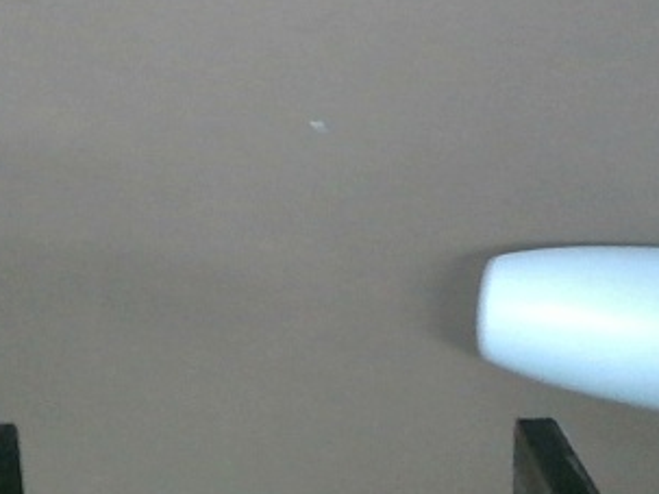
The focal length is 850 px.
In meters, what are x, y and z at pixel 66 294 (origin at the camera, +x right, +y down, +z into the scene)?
(-0.166, 0.030, 0.534)

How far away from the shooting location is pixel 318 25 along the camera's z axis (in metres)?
0.44

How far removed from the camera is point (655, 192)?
424mm

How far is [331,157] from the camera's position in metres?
0.46

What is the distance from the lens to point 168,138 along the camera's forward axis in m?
0.49

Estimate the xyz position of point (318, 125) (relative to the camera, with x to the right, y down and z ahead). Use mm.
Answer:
(-6, -67, 460)

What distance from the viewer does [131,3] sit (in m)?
0.47

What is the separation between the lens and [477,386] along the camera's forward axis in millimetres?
479

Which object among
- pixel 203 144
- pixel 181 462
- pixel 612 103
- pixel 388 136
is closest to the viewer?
pixel 612 103

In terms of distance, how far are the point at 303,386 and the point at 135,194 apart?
150 millimetres

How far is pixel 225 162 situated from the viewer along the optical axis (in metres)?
0.48

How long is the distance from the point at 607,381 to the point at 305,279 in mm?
174

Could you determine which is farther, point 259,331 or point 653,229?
point 259,331

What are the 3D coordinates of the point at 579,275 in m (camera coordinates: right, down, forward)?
(0.119, 0.013, 0.405)

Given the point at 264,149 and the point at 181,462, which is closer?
the point at 264,149

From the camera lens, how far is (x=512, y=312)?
409 millimetres

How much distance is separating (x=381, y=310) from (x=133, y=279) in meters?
0.15

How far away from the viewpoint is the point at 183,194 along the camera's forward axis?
49.3cm

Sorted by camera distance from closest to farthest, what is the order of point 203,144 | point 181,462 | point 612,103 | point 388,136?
point 612,103, point 388,136, point 203,144, point 181,462

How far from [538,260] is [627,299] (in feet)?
0.17

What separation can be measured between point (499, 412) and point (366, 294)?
0.10 meters

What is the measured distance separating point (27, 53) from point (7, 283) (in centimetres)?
15.0

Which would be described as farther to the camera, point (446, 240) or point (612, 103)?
point (446, 240)
